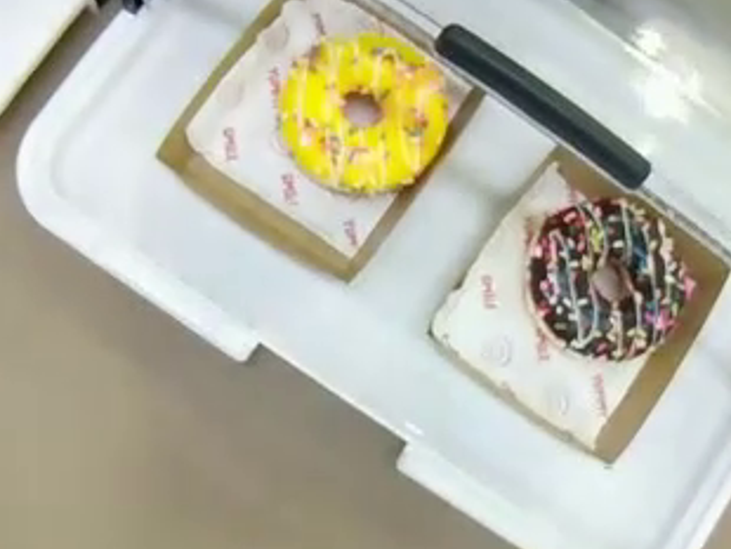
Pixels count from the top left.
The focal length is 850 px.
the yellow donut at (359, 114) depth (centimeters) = 48.1
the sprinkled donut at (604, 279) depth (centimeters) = 47.1
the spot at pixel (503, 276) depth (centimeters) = 47.3
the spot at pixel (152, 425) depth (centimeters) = 46.8
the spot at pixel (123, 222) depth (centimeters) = 47.5
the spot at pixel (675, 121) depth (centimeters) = 32.8
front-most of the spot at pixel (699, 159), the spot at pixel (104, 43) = spot at pixel (699, 159)
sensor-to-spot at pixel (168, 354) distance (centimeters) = 47.4
